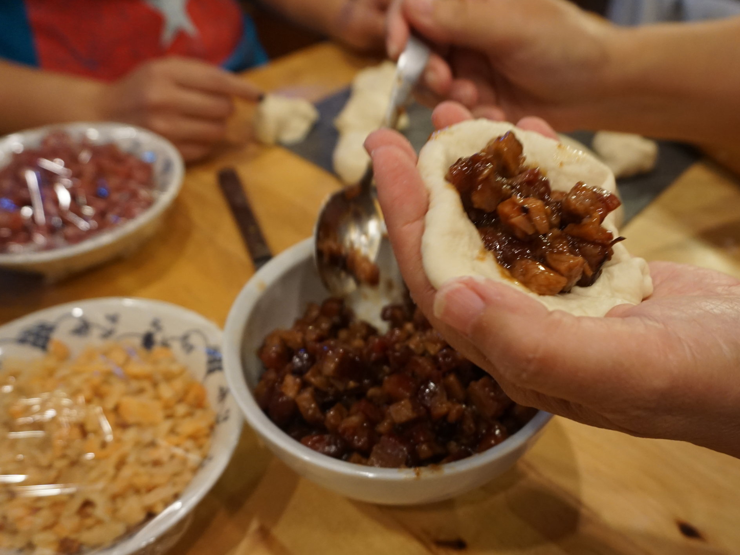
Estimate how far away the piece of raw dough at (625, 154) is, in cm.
54.8
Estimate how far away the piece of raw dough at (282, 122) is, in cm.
59.0
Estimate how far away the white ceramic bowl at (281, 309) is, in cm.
29.9
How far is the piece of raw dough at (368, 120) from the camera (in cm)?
59.5
